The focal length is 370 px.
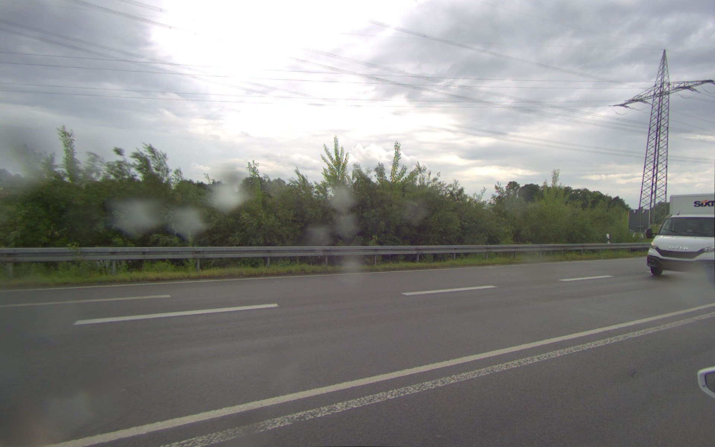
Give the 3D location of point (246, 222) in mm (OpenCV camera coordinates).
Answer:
(-4530, -141, 14567)

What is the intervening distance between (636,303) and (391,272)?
6100mm

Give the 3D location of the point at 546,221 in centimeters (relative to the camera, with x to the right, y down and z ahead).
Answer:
(1328, -30, 2612)

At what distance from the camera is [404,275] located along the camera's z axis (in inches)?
421

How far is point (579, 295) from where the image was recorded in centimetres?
817

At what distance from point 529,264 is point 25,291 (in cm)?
1574

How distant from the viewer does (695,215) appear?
14363 mm

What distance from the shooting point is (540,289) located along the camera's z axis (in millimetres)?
8789

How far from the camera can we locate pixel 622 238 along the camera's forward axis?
2678cm

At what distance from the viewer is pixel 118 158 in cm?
1444

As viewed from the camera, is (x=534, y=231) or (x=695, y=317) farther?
(x=534, y=231)

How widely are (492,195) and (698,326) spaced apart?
925 inches

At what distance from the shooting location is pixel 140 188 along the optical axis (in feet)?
43.8

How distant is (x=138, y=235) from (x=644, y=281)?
16.6m

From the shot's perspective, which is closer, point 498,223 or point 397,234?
point 397,234

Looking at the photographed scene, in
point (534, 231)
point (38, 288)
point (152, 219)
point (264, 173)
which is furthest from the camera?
point (534, 231)

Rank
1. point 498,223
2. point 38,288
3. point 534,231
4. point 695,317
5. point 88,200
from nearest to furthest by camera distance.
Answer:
point 695,317, point 38,288, point 88,200, point 498,223, point 534,231

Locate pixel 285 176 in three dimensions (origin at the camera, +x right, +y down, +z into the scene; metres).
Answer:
(-3.86, -2.47, 18.88)

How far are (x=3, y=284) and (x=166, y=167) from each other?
7.23 m

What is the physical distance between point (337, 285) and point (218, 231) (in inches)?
338

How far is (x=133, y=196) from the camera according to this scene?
522 inches

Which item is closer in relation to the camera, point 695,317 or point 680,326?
point 680,326

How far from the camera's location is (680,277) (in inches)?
456
